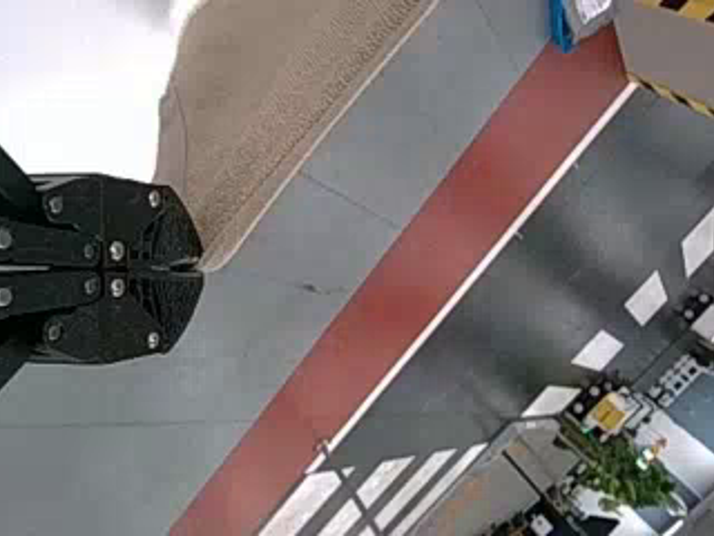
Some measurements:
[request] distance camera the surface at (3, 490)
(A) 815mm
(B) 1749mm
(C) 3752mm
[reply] B
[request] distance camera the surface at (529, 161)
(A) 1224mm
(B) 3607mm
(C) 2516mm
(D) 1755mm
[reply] C
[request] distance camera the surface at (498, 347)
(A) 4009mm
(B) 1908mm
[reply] A
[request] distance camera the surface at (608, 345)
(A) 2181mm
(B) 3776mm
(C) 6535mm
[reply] C
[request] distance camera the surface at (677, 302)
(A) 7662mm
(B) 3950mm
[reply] A
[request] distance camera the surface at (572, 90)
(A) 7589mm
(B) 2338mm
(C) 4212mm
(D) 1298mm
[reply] B
